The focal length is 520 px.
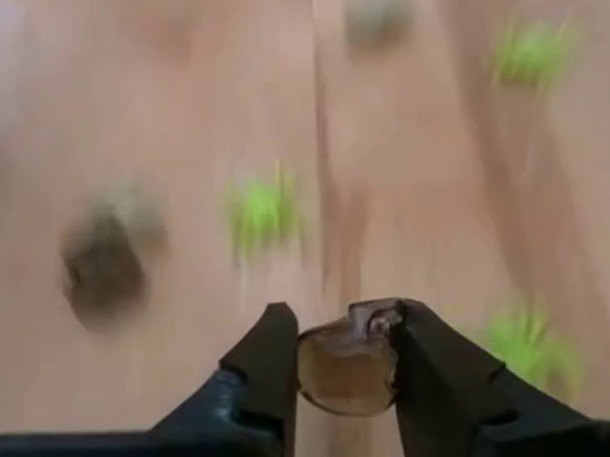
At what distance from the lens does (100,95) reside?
0.193 metres

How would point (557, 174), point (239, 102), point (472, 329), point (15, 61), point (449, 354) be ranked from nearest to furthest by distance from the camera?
point (449, 354), point (472, 329), point (557, 174), point (239, 102), point (15, 61)

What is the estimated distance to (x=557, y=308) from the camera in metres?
0.131

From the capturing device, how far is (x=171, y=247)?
0.153 meters

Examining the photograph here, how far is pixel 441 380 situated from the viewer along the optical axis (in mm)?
74

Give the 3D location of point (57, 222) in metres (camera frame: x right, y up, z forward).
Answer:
(-0.079, 0.002, 0.163)

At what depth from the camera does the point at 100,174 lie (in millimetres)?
172

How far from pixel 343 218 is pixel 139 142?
7.7 cm

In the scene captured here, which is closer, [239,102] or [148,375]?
[148,375]

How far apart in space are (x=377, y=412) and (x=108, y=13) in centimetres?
19.9

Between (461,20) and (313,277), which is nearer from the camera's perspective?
(313,277)

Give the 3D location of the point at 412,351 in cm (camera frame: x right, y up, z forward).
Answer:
(1.8, -2.0, 8.6)

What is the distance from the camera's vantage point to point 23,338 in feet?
0.467

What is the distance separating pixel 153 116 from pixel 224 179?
41 mm

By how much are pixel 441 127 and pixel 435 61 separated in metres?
0.030

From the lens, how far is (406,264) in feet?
0.465

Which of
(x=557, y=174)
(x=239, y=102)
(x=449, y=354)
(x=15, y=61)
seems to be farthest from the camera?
(x=15, y=61)

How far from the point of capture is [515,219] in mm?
146

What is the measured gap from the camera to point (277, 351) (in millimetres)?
82

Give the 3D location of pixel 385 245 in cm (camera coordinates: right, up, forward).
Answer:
(2.2, -0.5, 14.6)

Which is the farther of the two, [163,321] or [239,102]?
[239,102]

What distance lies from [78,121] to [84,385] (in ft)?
0.326

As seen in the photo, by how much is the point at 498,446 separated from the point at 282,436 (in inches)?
1.22
